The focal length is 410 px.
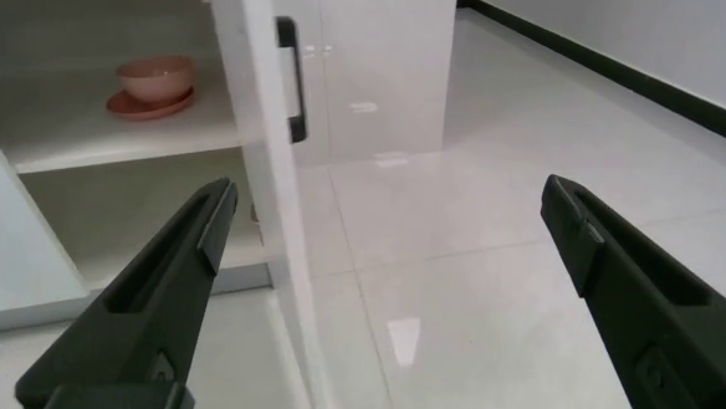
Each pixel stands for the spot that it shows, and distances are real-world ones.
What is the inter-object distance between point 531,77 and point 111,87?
1708 millimetres

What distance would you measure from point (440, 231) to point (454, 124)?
612 mm

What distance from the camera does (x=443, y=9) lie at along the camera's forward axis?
120.6 centimetres

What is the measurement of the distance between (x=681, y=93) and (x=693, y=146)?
0.982 ft

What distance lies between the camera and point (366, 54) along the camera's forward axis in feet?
4.07

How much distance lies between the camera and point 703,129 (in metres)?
1.50

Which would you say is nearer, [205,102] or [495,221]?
[205,102]

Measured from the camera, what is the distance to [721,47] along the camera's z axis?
1.42 meters

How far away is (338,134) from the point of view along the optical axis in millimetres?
1362

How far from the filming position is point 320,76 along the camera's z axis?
1.25 metres

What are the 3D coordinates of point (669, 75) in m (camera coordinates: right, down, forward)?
(1.229, -0.520, 1.615)

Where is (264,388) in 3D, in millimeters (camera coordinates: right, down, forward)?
(-190, 353, 777)

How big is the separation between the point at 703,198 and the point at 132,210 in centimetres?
159.9

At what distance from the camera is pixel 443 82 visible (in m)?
1.34

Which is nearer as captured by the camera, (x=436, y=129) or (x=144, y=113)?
(x=144, y=113)

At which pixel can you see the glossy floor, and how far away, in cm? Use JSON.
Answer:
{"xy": [489, 223], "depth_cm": 112.2}

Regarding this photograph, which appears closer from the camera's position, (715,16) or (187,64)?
(187,64)

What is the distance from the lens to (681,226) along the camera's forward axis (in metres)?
1.12
